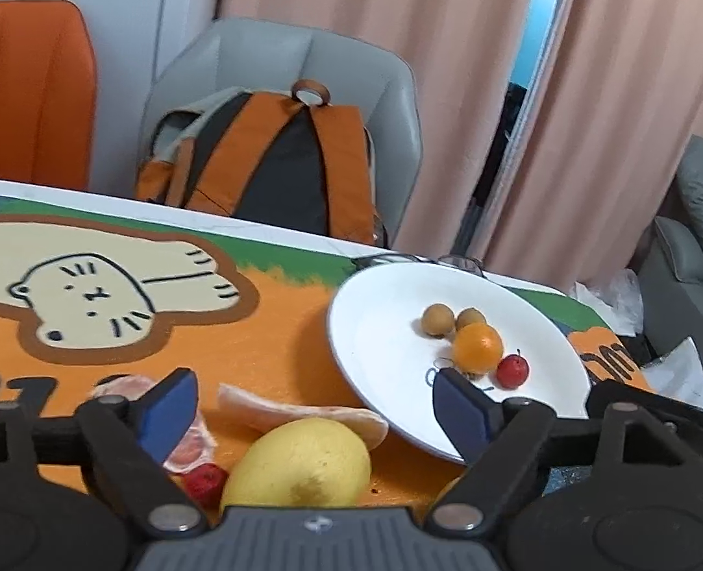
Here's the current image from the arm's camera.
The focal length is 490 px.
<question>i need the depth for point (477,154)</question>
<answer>about 154.6 cm</answer>
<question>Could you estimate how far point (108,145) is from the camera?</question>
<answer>about 94.8 cm</answer>
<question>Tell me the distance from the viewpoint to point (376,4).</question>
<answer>about 125.6 cm</answer>
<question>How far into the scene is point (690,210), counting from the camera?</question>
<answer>about 161.3 cm</answer>
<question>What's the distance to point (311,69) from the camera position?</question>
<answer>about 78.0 cm</answer>
